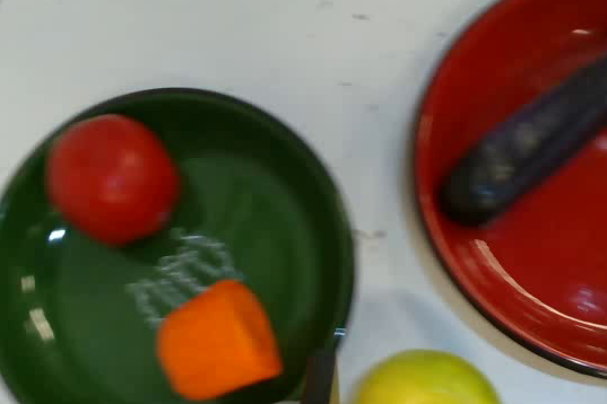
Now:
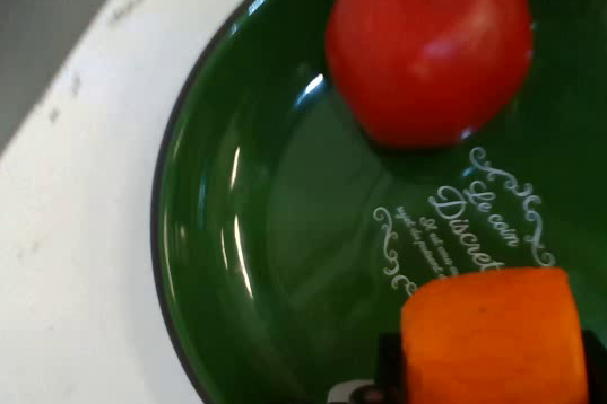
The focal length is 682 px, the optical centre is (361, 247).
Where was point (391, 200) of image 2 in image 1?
[137, 276]
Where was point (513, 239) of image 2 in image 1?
[216, 271]
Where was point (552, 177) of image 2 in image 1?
[225, 229]
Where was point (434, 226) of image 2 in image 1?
[167, 281]
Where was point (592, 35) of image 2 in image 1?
[214, 145]
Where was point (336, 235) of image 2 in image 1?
[110, 309]
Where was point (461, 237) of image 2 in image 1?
[186, 282]
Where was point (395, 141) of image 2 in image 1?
[117, 240]
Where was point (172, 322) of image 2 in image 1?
[15, 396]
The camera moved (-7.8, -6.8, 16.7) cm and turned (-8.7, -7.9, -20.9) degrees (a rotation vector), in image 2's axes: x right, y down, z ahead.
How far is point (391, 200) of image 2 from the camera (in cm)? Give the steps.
Same point in image 1: (137, 276)
Lens distortion: small
Corrected for the turn = (137, 276) rotated by (8.7, 7.9, 20.9) degrees = (256, 111)
Disparity in x = 256 - 391 = -135 px
Pixels from centre = 256 - 361 = -105 px
Depth = (focal length * move right - pixels from centre * move ahead) / disparity = (682 * (-7.8) - (-105) * 16.7) / (-135) = (-5319.6 - (-1753.5)) / (-135) = -3566.1 / (-135) = 26.4 cm
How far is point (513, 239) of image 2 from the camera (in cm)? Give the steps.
Same point in image 1: (216, 271)
Lens distortion: small
Corrected for the turn = (216, 271) rotated by (8.7, 7.9, 20.9) degrees = (329, 134)
Disparity in x = 329 - 513 = -184 px
Pixels from centre = 329 - 361 = -32 px
Depth = (focal length * move right - pixels from centre * move ahead) / disparity = (682 * (-7.8) - (-32) * 16.7) / (-184) = (-5319.6 - (-534.4)) / (-184) = -4785.2 / (-184) = 26.0 cm
